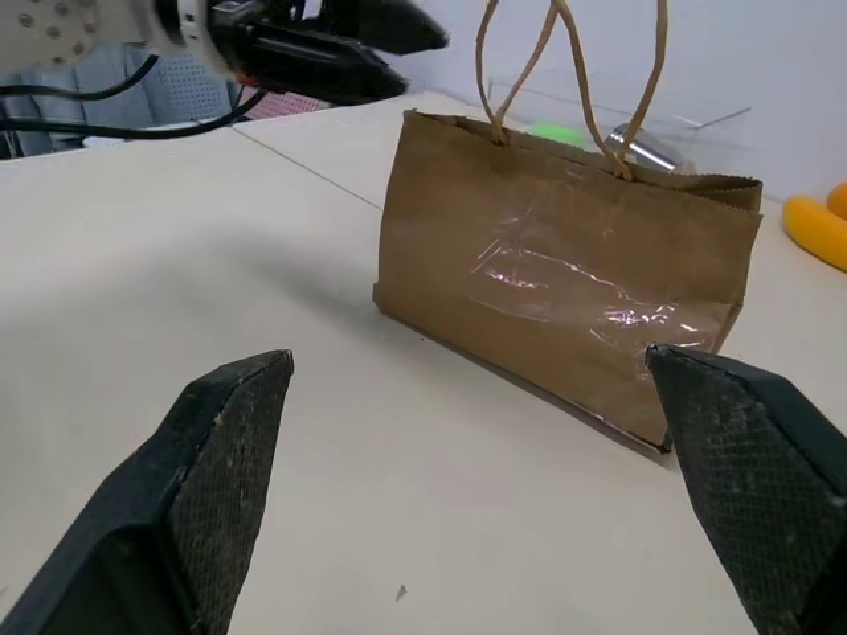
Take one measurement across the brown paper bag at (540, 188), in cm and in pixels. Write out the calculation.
Actual size: about 21.0 cm
Opposite edges: (405, 121), (744, 291)
Size in the image = sqrt((744 - 405)^2 + (291 - 121)^2) = 379 px
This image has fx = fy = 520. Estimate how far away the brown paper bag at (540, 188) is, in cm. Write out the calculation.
Distance from the camera = focal length * actual size / size in the image = 520 * 21.0 / 379 = 28.8 cm
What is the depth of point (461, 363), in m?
0.326
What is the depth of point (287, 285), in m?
0.388
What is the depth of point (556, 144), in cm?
28.5
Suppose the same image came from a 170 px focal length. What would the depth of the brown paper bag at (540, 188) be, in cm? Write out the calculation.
Distance from the camera = focal length * actual size / size in the image = 170 * 21.0 / 379 = 9.4 cm
